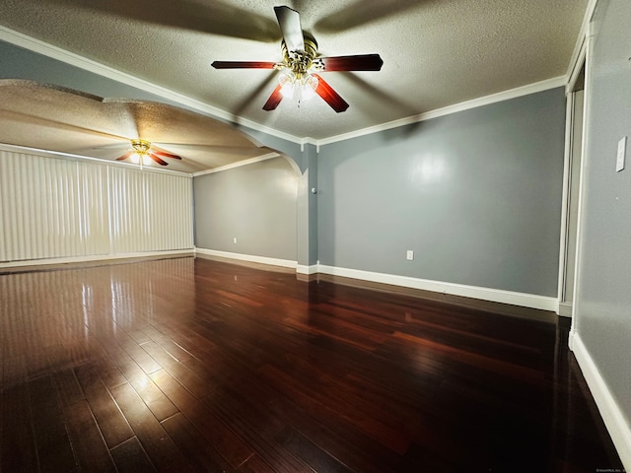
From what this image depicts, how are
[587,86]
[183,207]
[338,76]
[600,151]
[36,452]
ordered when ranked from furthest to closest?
[183,207] > [338,76] > [587,86] > [600,151] > [36,452]

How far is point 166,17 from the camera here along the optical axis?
66.0 inches

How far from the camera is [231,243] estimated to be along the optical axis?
5.99 metres

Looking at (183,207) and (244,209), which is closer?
(244,209)

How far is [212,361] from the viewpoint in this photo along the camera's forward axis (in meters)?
1.58

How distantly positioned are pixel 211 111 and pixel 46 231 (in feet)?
16.3

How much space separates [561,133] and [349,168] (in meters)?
2.42

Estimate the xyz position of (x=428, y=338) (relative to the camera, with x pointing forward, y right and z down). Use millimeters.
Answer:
(1893, 888, 803)

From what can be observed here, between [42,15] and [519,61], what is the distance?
3700 millimetres

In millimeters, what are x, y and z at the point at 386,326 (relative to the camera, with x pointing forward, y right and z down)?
(2107, 626, 790)

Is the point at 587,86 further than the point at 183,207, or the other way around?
the point at 183,207

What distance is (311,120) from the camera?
11.1 feet

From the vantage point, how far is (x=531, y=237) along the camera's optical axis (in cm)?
253

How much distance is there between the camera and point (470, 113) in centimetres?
285

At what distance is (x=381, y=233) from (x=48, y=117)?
4.87 m

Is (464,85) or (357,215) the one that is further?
(357,215)

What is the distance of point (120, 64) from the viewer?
2.20 m

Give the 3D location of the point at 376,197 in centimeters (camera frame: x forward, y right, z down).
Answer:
(365, 92, -59)

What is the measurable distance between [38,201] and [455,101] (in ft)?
25.0

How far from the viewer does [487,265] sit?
2787mm

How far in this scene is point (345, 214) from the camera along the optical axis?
13.1 feet

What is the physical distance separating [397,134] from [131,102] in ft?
10.9

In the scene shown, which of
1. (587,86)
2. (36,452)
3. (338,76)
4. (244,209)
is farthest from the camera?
(244,209)
